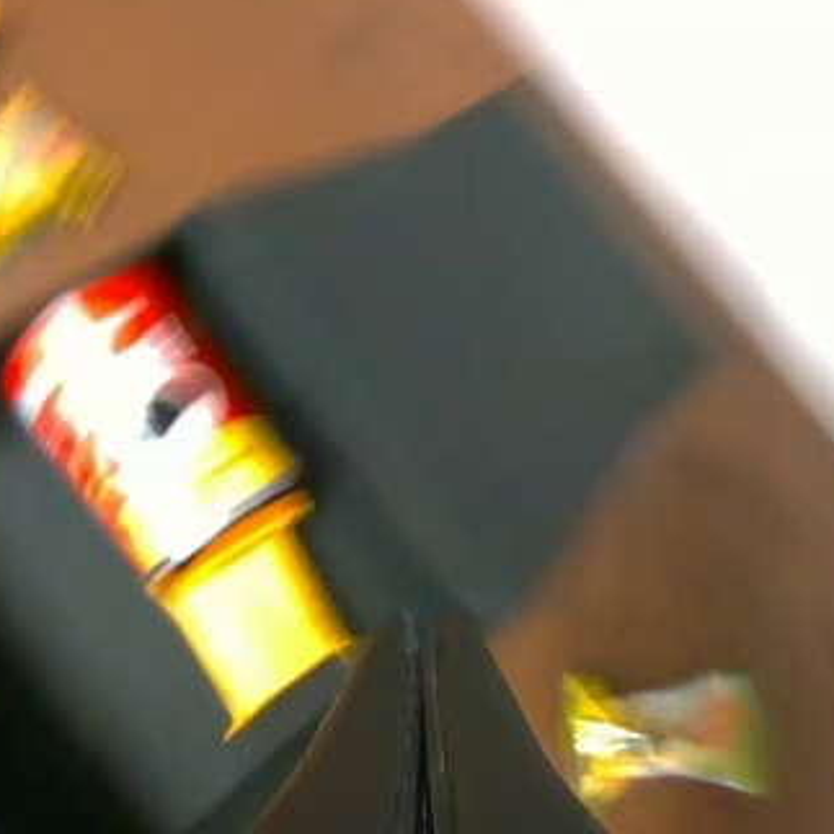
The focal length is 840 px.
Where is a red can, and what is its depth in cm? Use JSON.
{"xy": [135, 406], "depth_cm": 29.6}
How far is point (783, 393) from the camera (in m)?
0.485
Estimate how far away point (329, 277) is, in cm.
34.8
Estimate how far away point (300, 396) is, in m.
0.336
